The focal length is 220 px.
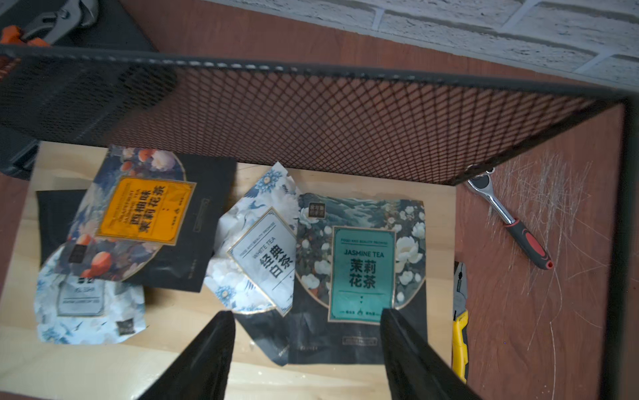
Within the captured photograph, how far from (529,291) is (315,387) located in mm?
330

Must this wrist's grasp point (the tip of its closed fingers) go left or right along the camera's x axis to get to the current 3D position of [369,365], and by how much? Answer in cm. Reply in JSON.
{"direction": "right", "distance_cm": 3.5}

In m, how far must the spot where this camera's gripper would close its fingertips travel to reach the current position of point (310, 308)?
0.036

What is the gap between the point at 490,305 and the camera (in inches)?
11.59

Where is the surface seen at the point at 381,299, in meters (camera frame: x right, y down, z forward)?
(0.042, 0.056, 0.132)

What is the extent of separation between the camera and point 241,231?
5.51 inches

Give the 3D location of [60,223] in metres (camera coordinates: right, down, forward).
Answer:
(-0.172, 0.017, 0.153)

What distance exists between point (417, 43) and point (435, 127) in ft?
1.034

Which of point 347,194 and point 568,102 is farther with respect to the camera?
point 347,194

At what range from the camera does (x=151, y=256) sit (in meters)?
0.131

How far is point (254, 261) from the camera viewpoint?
13.7 cm

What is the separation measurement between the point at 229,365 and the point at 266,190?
0.286 ft

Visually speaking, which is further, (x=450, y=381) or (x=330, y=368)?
(x=330, y=368)

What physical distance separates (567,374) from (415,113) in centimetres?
41.8

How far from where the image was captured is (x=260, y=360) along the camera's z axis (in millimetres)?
138

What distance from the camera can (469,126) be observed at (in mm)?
92

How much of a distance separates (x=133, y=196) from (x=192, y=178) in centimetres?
3.8

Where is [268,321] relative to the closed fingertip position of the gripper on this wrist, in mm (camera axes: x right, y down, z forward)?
(-26, 19, 40)

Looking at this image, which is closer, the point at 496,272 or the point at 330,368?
the point at 330,368

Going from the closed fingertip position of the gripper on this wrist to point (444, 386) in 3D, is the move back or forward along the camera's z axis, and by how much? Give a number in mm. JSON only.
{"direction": "back", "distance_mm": 34}

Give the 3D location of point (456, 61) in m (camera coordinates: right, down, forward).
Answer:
(0.223, -0.194, 0.341)

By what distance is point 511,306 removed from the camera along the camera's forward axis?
29.4cm

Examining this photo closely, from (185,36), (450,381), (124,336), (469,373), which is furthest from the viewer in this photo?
(185,36)

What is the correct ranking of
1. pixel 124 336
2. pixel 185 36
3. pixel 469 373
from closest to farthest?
pixel 124 336
pixel 469 373
pixel 185 36

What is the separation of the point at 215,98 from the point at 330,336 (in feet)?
0.426

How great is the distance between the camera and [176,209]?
5.55 inches

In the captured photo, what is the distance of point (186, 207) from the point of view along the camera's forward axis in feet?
0.465
